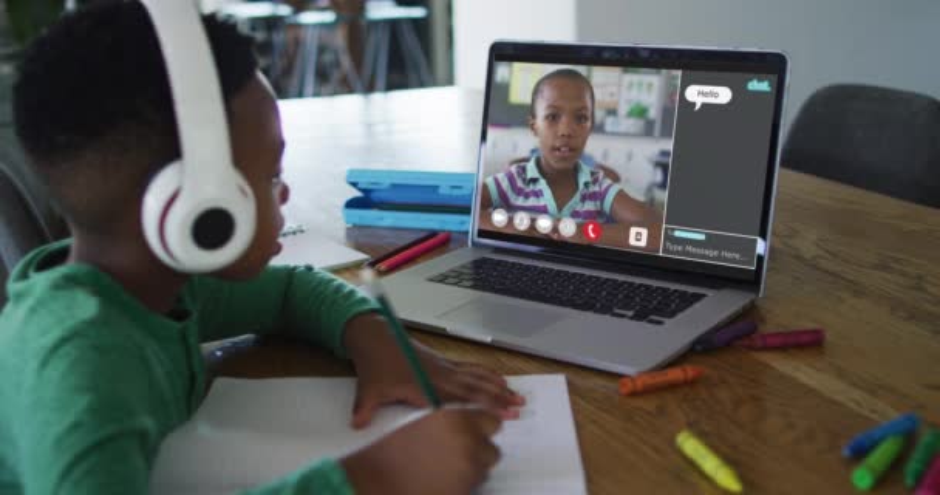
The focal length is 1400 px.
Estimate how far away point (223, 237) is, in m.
1.116
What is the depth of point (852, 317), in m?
1.368
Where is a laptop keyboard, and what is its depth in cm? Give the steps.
Pixel: (571, 290)
Endpoints: (429, 277), (701, 299)
Size in pixels = √((701 − 429)² + (299 − 277)²) = 273 px
Actual size ≈ 28.0 cm
Distance = focal length × actual size ÷ size in pixels = 1400 × 28.0 ÷ 273 = 143.6 cm
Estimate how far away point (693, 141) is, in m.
1.442
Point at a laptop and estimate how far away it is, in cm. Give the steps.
Pixel: (609, 203)
Endpoints: (442, 333), (783, 58)
Size in pixels = √((783 − 442)² + (333 − 58)²) = 438 px
Actual size ≈ 45.7 cm
Distance = focal length × actual size ÷ size in pixels = 1400 × 45.7 ÷ 438 = 146.1 cm
